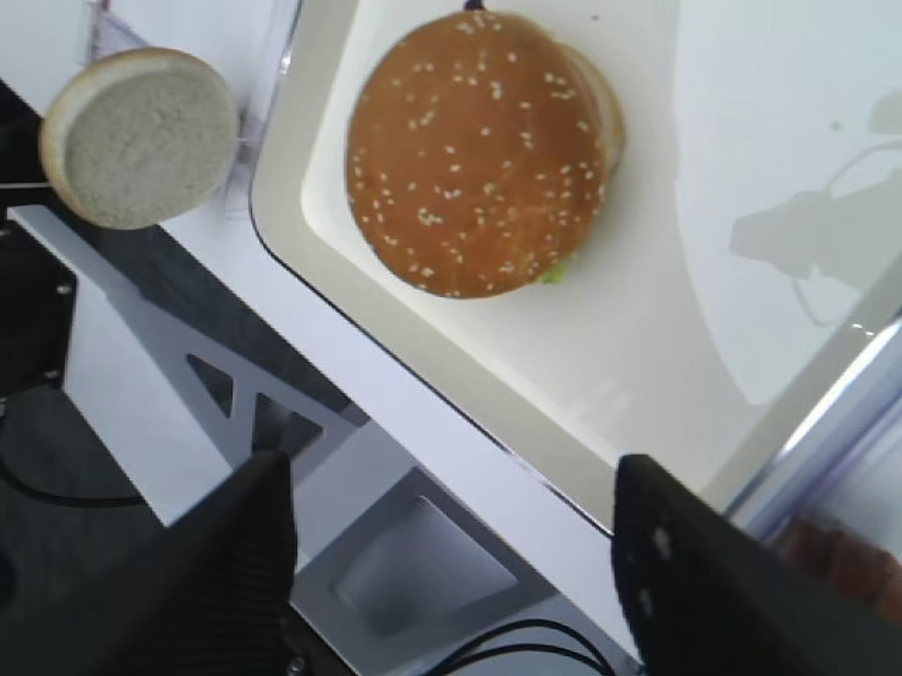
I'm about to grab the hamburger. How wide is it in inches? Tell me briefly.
Something like 3.3 inches.
